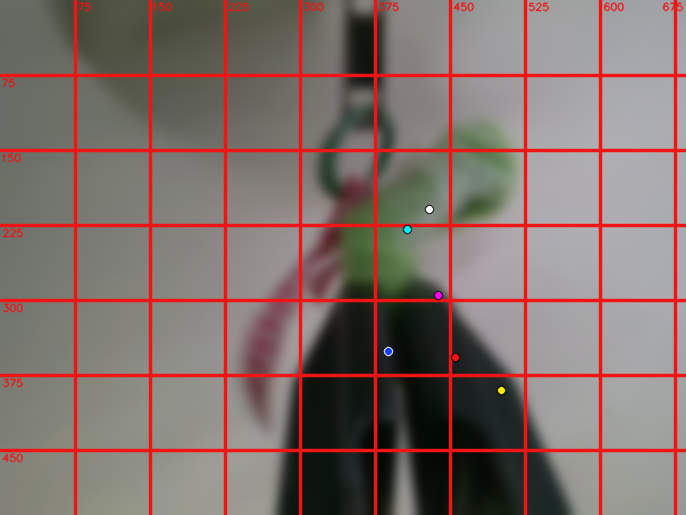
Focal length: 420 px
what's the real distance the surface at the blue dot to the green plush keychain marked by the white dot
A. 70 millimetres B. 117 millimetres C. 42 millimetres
C. 42 millimetres
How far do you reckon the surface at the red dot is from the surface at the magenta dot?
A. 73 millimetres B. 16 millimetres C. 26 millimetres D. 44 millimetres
B. 16 millimetres
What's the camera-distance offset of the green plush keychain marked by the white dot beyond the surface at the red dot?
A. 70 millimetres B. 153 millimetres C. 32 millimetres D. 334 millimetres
C. 32 millimetres
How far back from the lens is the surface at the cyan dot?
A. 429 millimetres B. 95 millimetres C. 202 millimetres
B. 95 millimetres
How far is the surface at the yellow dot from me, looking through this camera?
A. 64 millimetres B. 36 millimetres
A. 64 millimetres
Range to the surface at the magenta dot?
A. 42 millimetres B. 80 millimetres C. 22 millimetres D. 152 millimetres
B. 80 millimetres
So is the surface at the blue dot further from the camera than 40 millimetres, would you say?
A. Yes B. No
A. Yes
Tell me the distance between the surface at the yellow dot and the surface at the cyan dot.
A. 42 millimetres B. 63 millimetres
A. 42 millimetres
